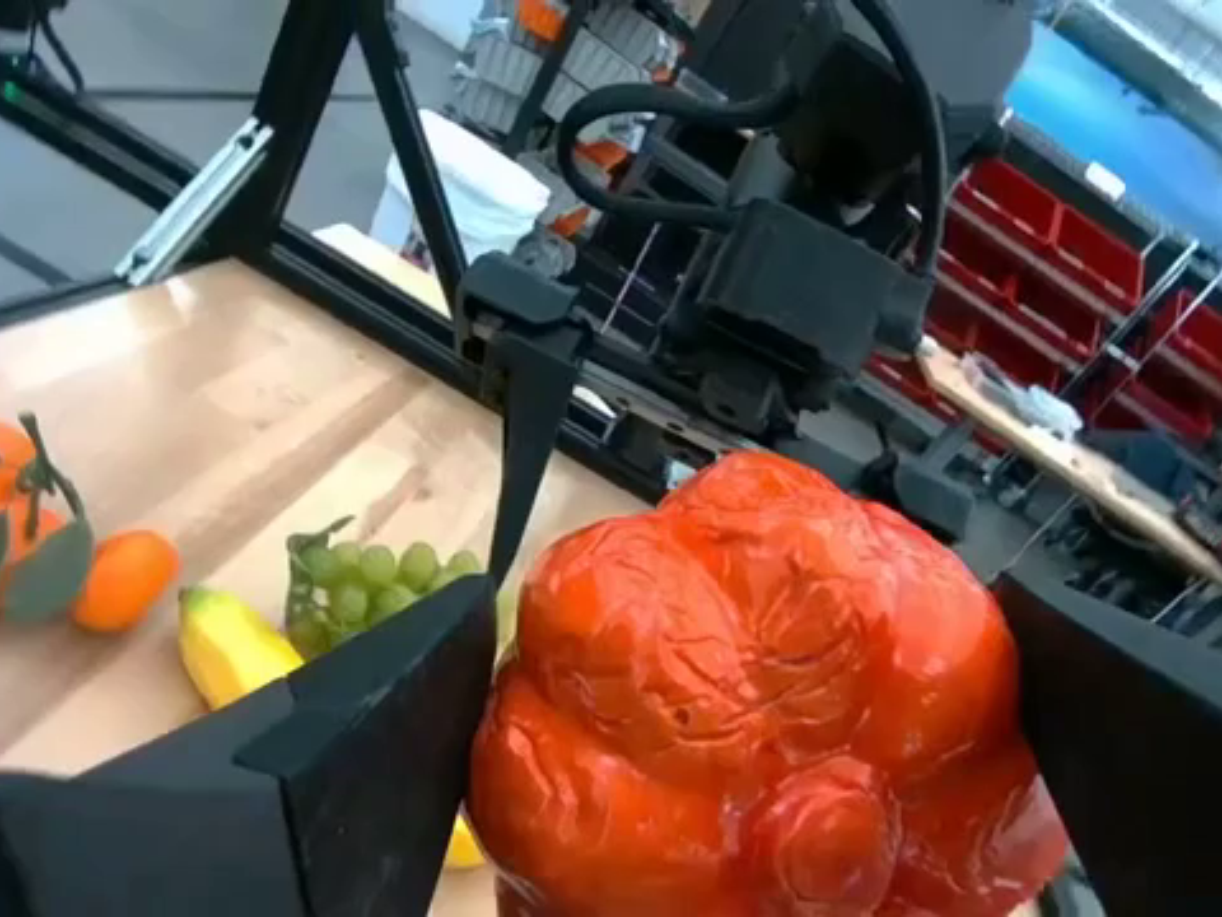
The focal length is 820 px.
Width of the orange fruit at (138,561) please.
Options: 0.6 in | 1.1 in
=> 1.1 in
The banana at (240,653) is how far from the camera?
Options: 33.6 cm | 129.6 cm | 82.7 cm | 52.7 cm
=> 33.6 cm
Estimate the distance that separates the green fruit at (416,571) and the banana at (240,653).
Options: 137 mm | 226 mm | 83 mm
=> 83 mm
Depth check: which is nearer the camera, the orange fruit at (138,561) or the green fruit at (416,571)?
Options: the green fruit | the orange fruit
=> the orange fruit
